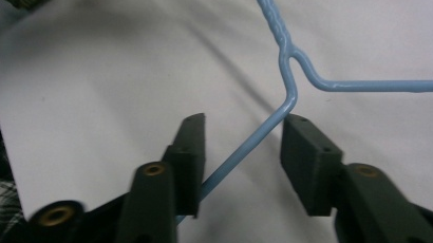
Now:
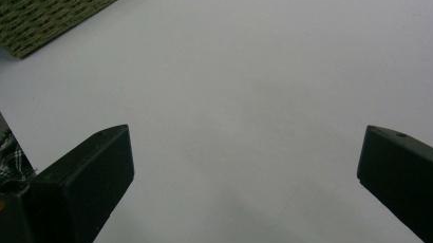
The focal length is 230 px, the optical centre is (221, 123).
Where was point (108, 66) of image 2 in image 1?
[166, 52]
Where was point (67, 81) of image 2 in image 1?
[93, 74]
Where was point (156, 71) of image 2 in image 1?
[265, 90]
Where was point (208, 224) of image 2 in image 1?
out of view
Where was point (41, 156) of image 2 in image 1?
hidden
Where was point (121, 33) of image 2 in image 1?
out of view
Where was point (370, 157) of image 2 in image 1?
on the gripper
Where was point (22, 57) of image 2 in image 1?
[28, 5]
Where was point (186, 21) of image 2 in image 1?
out of view
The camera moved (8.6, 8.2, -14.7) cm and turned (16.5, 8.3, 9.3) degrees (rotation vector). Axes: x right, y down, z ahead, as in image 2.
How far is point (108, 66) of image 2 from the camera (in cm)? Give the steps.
Same point in image 1: (166, 52)
Lens distortion: small
Corrected for the turn = (166, 52) rotated by (-16.5, -8.3, -9.3) degrees = (127, 131)
Shift in y = 131 - 66 = 65 px
Pixels from centre = 131 - 123 = 8 px
Depth = (focal length × move down - pixels from centre × move ahead) / shift = (230 × 8.2 - 8 × (-14.7)) / 65 = (1886 - (-117.6)) / 65 = 2003.6 / 65 = 30.8 cm
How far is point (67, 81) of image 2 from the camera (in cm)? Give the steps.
Same point in image 1: (93, 74)
Lens distortion: small
Corrected for the turn = (93, 74) rotated by (-16.5, -8.3, -9.3) degrees = (45, 165)
Shift in y = 165 - 81 = 84 px
Pixels from centre = 165 - 123 = 42 px
Depth = (focal length × move down - pixels from centre × move ahead) / shift = (230 × 8.2 - 42 × (-14.7)) / 84 = (1886 - (-617.4)) / 84 = 2503.4 / 84 = 29.8 cm
